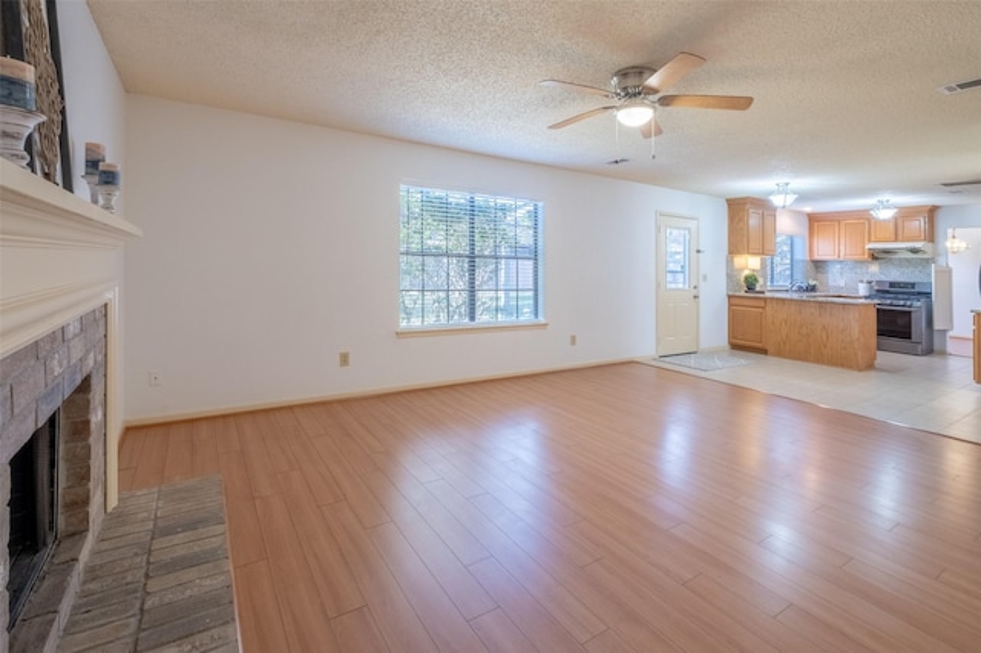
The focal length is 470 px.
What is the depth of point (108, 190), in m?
1.82
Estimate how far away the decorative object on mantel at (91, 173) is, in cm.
179.8
